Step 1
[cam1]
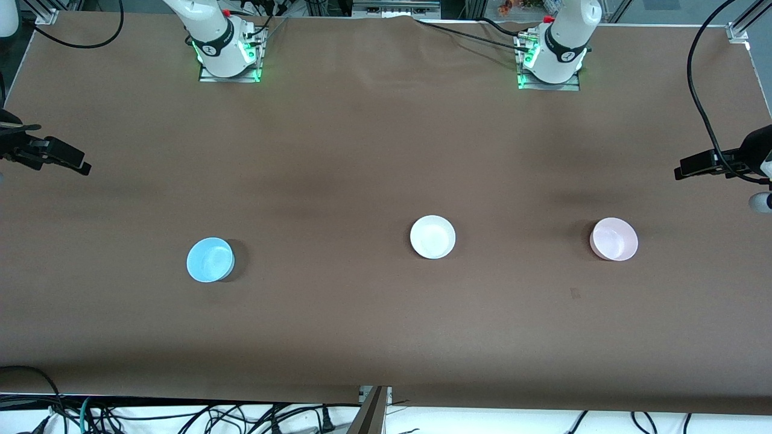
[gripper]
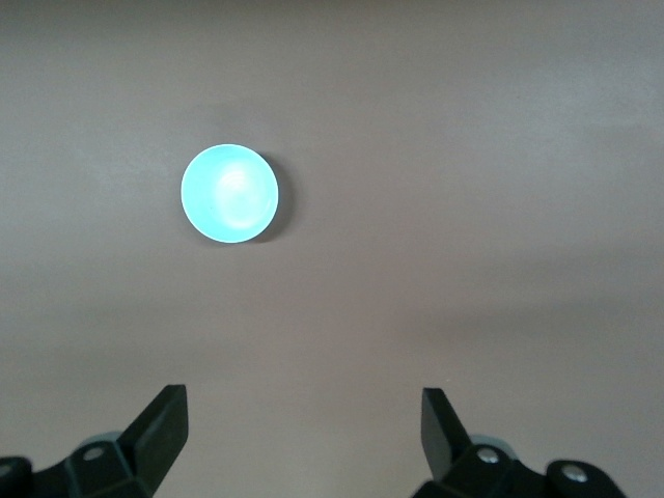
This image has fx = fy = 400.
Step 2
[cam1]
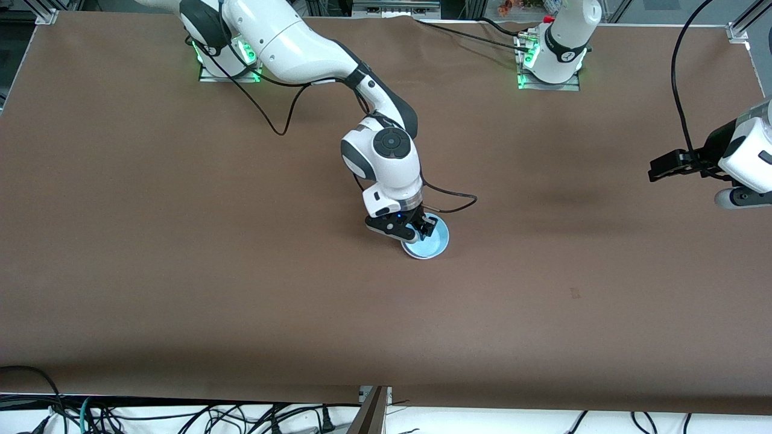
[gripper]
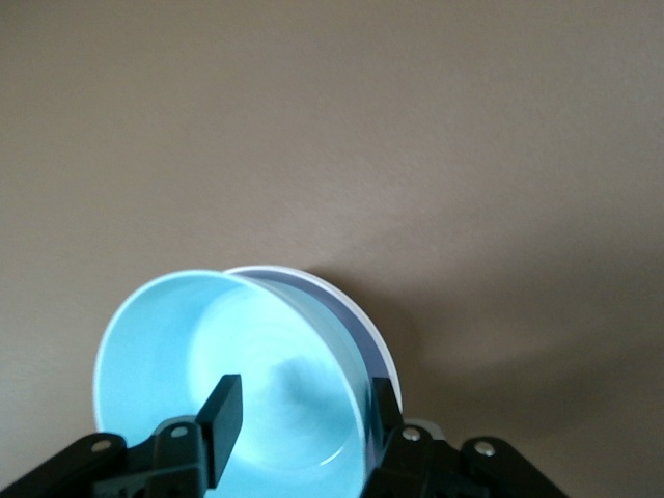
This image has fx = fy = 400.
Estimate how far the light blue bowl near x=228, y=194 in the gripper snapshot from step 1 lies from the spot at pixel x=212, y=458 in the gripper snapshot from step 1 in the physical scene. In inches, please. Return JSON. {"answer_in": 15.2}
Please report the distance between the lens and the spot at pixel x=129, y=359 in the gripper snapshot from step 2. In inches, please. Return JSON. {"answer_in": 6.9}
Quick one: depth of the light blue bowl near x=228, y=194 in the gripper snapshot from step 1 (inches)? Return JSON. {"answer_in": 20.6}
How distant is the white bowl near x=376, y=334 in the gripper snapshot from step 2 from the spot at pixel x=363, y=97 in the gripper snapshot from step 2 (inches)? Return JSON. {"answer_in": 4.9}
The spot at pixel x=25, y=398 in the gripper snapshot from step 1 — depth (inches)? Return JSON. {"answer_in": 22.9}
